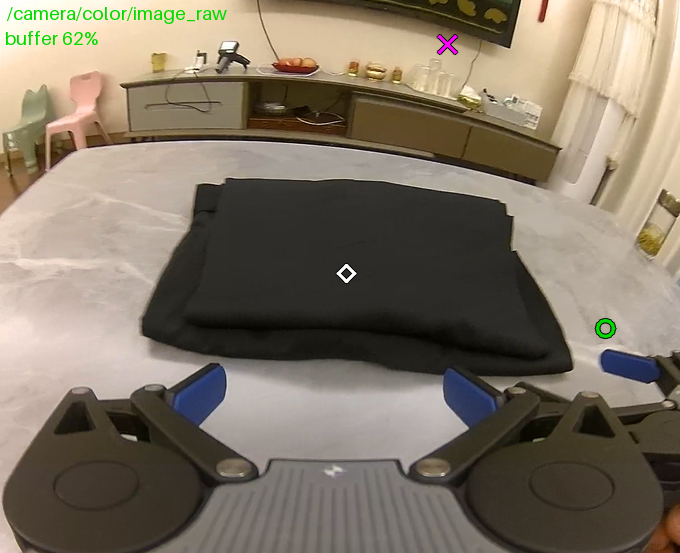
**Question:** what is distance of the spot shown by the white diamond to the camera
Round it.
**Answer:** 25cm.

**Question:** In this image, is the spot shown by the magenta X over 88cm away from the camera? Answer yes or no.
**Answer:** Yes.

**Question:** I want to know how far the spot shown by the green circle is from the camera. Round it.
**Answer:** 29cm.

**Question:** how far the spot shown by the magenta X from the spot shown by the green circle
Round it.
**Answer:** 187cm.

